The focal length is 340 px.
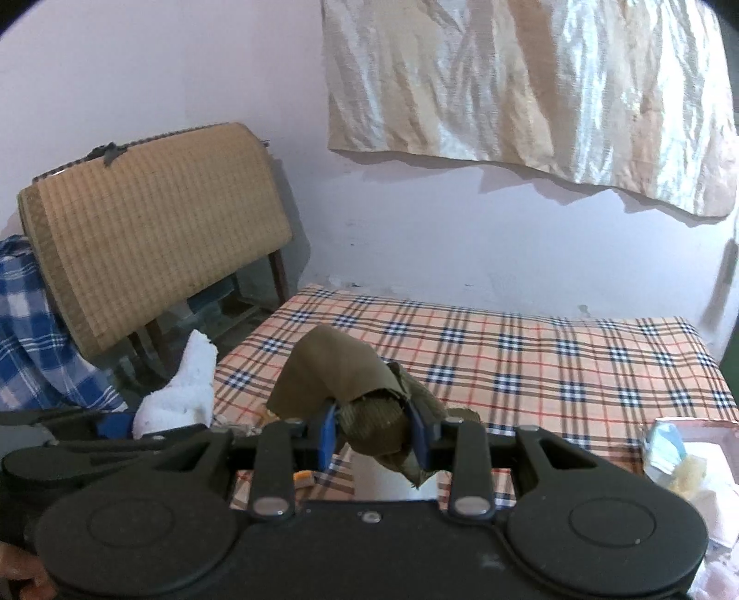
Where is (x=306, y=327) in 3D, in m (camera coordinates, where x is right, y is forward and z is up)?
(-0.123, 0.644, -0.009)

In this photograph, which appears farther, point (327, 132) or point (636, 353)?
point (327, 132)

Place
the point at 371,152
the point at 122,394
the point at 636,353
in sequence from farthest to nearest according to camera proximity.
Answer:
the point at 122,394 > the point at 371,152 > the point at 636,353

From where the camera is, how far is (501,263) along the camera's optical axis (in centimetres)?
102.3

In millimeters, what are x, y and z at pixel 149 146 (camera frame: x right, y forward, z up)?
(-616, 712, 491)

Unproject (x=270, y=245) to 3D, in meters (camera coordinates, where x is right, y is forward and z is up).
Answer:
(-0.321, 1.041, 0.248)

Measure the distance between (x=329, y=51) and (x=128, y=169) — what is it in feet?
2.200

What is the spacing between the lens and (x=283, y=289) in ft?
4.214

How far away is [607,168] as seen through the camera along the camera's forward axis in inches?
27.83

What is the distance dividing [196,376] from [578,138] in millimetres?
977

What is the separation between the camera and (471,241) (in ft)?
3.384

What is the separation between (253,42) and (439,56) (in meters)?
0.702

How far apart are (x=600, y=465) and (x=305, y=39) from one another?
1275mm

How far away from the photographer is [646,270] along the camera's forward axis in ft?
2.623

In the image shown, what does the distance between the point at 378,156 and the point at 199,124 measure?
880mm

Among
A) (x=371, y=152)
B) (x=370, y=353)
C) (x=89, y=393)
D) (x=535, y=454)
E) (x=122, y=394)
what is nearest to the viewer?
(x=535, y=454)

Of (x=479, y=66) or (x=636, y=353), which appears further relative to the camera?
(x=479, y=66)

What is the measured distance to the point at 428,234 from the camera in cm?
108.2

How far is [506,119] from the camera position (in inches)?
30.35

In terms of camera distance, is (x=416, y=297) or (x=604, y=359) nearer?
(x=604, y=359)

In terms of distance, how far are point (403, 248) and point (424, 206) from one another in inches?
6.71

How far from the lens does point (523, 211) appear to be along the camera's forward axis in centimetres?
90.8

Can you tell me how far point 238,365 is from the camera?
0.557 meters
